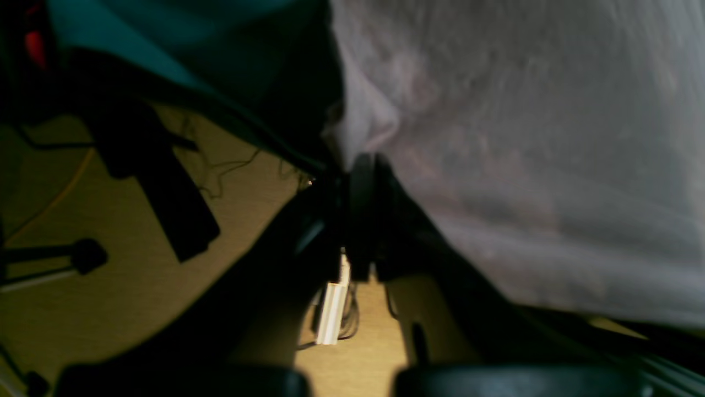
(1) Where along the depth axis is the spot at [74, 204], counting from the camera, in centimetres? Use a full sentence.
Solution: Seen from the camera, the spot at [74, 204] lies at a depth of 75.6 centimetres.
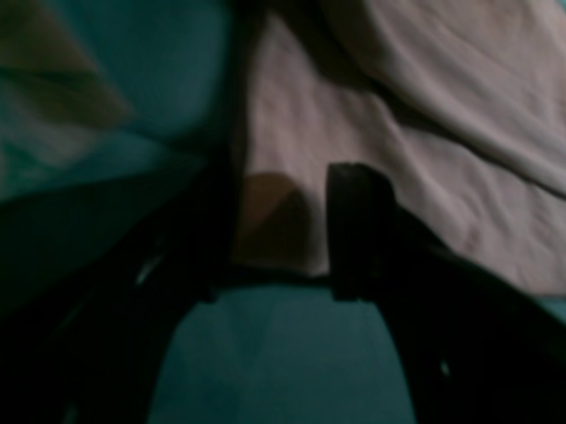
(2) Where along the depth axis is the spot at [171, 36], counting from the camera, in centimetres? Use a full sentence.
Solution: Seen from the camera, the spot at [171, 36] lies at a depth of 11.0 centimetres.
